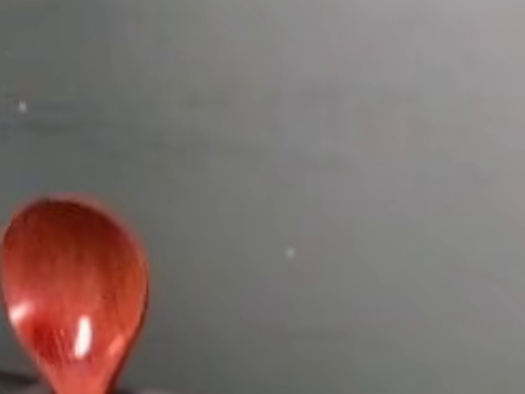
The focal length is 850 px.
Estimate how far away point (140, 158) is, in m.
0.909
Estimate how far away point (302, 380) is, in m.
0.908
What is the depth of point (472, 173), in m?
0.807
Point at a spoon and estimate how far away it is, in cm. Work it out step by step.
Location: (69, 265)
Opposite edges: (13, 328), (138, 328)
Span in the image = 138 - 13 = 125 px
Real span ≈ 4.8 cm
Depth = focal length · real span / span in the image = 850 · 4.8 / 125 = 32.6 cm
